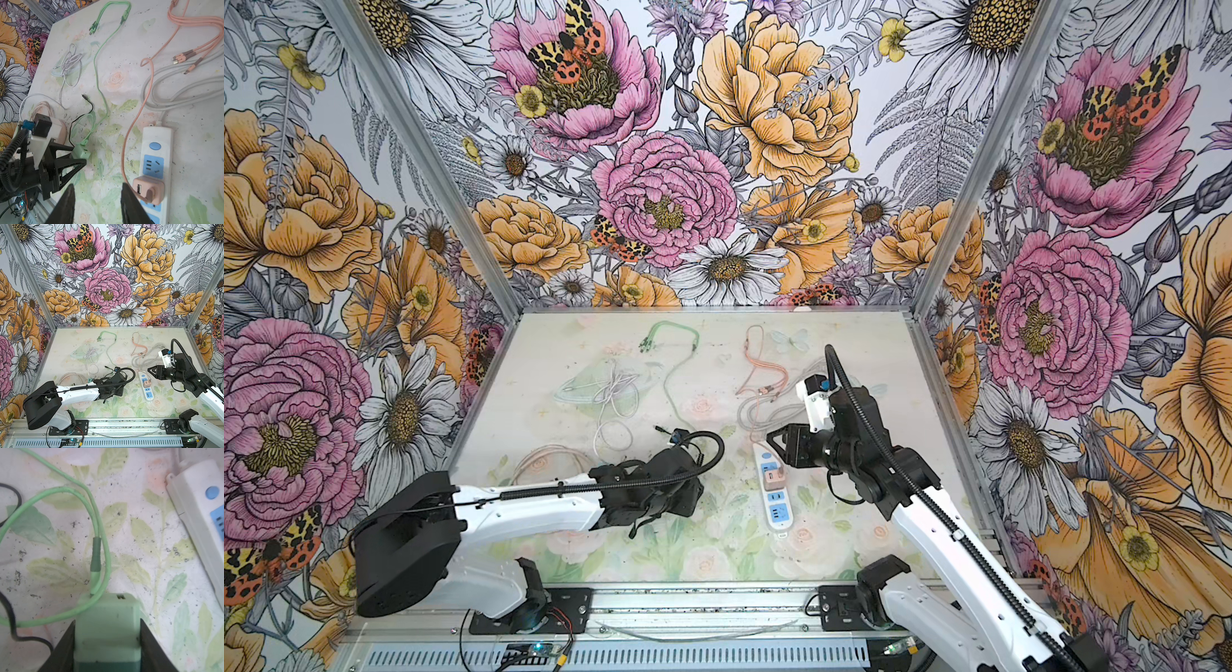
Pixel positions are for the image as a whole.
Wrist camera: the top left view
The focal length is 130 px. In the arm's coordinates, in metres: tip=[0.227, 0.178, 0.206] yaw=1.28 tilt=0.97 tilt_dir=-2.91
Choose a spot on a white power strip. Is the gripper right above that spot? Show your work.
White power strip: at (156, 136)
Going straight down, the gripper lands at: (151, 174)
Gap right in the picture: about 0.018 m
Gap up in the picture: about 0.063 m
Picture right, in the arm's axes = (cos(yaw), sin(yaw)) = (cos(1.28), sin(1.28)) = (0.287, 0.958)
Picture up, in the arm's axes = (-sin(yaw), cos(yaw)) = (-0.958, 0.287)
Move = gap right * picture right + gap up * picture up = 0.018 * (0.287, 0.958) + 0.063 * (-0.958, 0.287) = (-0.055, 0.035) m
Goal = tip + move = (0.227, 0.178) + (-0.055, 0.035) = (0.172, 0.213) m
Length of the move = sqrt((-0.055)^2 + 0.035^2) = 0.065 m
Lined up (within 0.02 m)? 0.065 >= 0.02, so no
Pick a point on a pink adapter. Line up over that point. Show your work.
Pink adapter: at (149, 189)
Going straight down, the gripper lands at: (151, 174)
Gap right in the picture: about 0.007 m
Gap up in the picture: about -0.014 m
Picture right, in the arm's axes = (cos(yaw), sin(yaw)) = (cos(1.28), sin(1.28)) = (0.287, 0.958)
Picture up, in the arm's axes = (-sin(yaw), cos(yaw)) = (-0.958, 0.287)
Move = gap right * picture right + gap up * picture up = 0.007 * (0.287, 0.958) + (-0.014) * (-0.958, 0.287) = (0.015, 0.003) m
Goal = tip + move = (0.227, 0.178) + (0.015, 0.003) = (0.242, 0.181) m
Length of the move = sqrt(0.015^2 + 0.003^2) = 0.015 m
Lined up already (within 0.02 m)? 0.015 < 0.02, so yes
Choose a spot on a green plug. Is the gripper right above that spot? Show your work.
Green plug: at (81, 152)
Going straight down, the gripper lands at: (151, 174)
Gap right in the picture: about -0.140 m
Gap up in the picture: about 0.040 m
Picture right, in the arm's axes = (cos(yaw), sin(yaw)) = (cos(1.28), sin(1.28)) = (0.287, 0.958)
Picture up, in the arm's axes = (-sin(yaw), cos(yaw)) = (-0.958, 0.287)
Move = gap right * picture right + gap up * picture up = -0.140 * (0.287, 0.958) + 0.040 * (-0.958, 0.287) = (-0.079, -0.123) m
Goal = tip + move = (0.227, 0.178) + (-0.079, -0.123) = (0.148, 0.055) m
Length of the move = sqrt((-0.079)^2 + (-0.123)^2) = 0.146 m
Lined up (within 0.02 m)? 0.146 >= 0.02, so no
